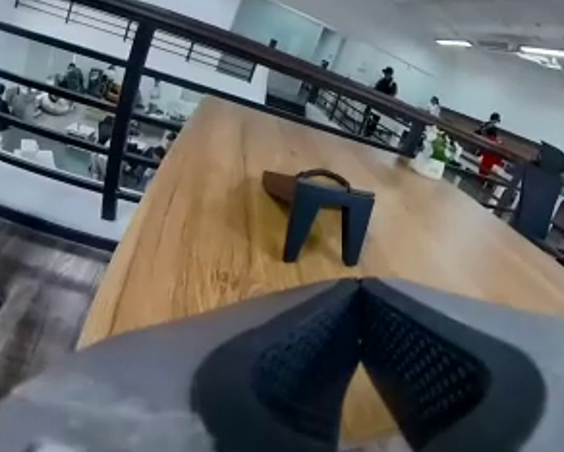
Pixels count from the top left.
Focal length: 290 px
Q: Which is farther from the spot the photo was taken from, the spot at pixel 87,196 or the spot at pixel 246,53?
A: Probably the spot at pixel 87,196.
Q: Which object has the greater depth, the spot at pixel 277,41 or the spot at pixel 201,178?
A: My answer is the spot at pixel 277,41.
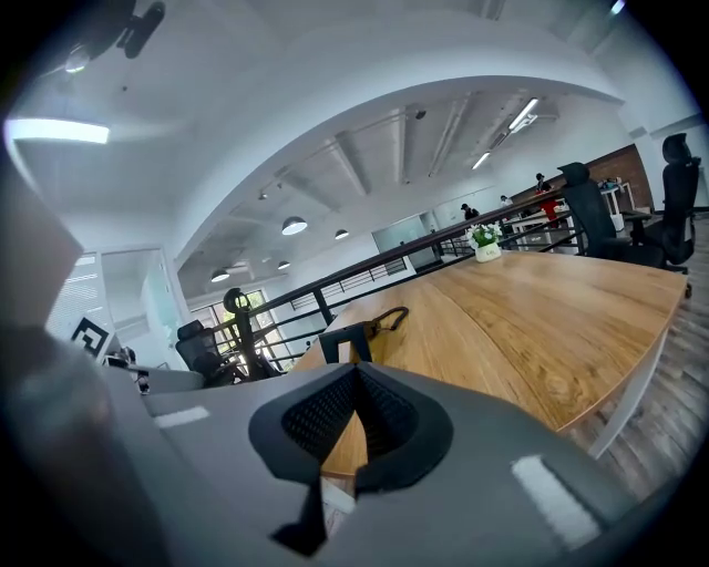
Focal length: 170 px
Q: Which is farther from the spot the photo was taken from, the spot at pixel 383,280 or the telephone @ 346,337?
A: Probably the spot at pixel 383,280.
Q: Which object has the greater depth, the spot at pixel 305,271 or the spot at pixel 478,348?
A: My answer is the spot at pixel 305,271.
